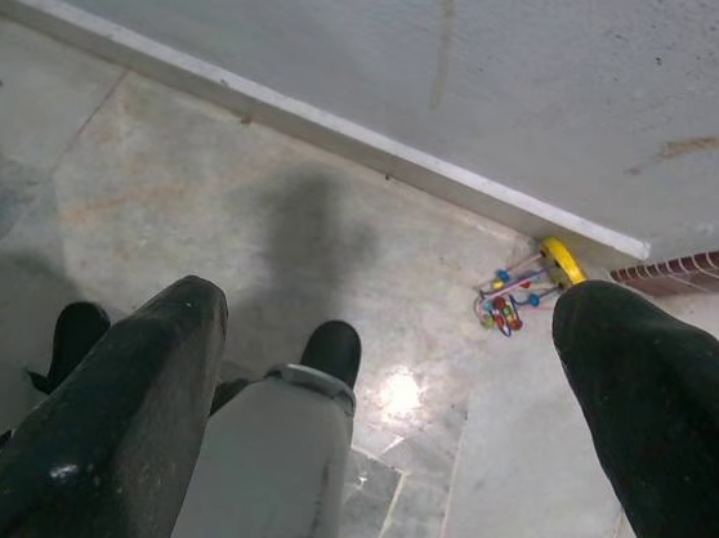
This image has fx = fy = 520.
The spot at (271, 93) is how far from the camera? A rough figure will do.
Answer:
Roughly 0.57 m.
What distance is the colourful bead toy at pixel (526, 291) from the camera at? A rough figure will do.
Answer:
The depth is 0.64 m.
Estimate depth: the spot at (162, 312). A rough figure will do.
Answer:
It's roughly 0.08 m from the lens.
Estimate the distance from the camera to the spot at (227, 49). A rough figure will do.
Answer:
Somewhere near 0.51 m.
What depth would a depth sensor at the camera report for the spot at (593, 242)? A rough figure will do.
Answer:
It's 0.58 m away.
